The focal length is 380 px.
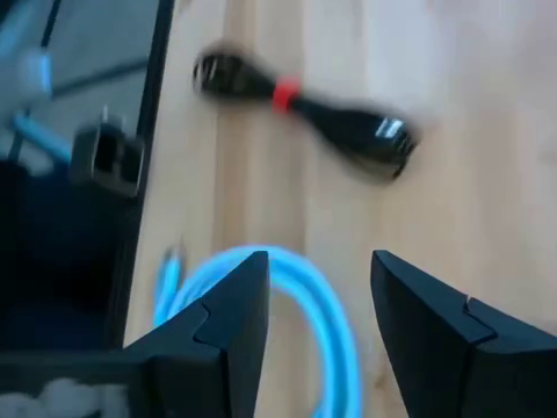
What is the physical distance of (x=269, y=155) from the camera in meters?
0.276

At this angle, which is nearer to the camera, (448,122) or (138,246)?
(448,122)

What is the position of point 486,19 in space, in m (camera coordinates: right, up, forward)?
(0.138, 0.125, 0.242)

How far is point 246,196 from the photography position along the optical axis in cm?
27.2

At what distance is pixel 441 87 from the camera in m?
0.239

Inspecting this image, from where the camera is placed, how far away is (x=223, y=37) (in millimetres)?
340

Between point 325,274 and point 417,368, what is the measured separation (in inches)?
5.86

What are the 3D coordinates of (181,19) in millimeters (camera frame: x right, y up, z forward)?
(-95, 187, 374)

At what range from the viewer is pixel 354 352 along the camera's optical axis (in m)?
0.199

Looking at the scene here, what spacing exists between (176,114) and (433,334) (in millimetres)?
300

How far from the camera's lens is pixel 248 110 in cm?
29.8

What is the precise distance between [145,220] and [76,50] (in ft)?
7.407

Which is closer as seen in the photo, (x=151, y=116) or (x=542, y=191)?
(x=542, y=191)

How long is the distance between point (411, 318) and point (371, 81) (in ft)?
0.702

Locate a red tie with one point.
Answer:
(286, 94)

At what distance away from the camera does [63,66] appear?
2111 millimetres

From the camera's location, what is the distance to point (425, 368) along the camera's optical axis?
7.8 cm
